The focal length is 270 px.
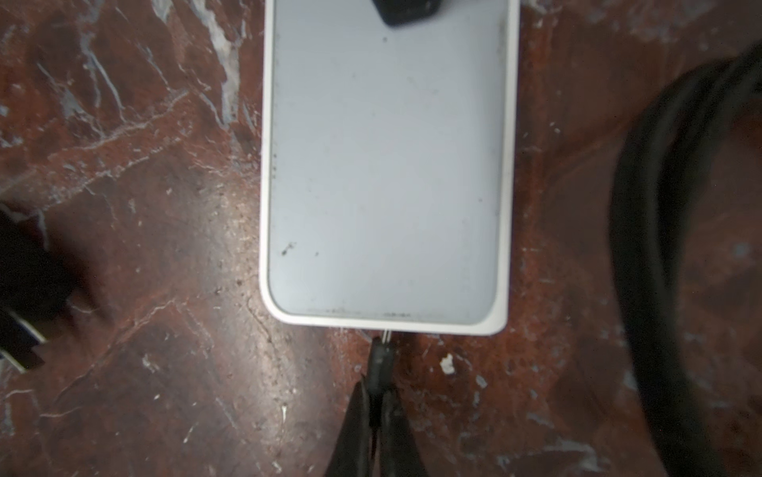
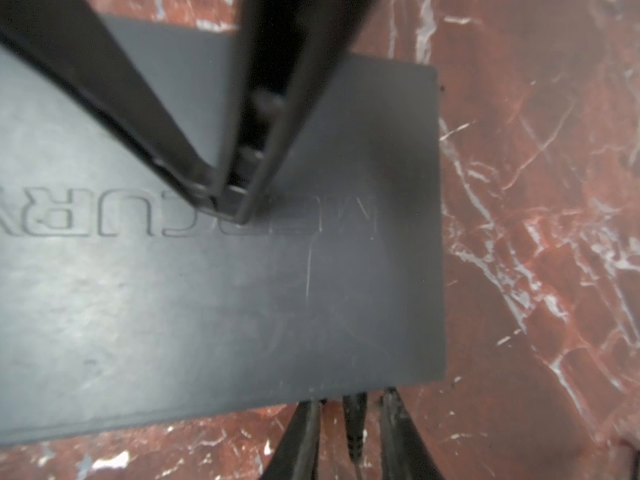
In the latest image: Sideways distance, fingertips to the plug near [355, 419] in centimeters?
0.4 to the right

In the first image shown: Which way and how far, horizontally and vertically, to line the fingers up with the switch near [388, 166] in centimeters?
0.6 to the right, 7.0 up

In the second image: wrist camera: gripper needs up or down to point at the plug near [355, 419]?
down

